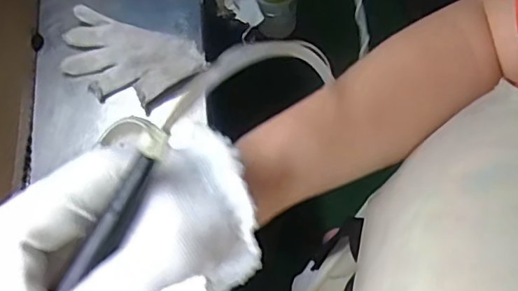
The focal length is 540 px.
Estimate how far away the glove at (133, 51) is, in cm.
69.1
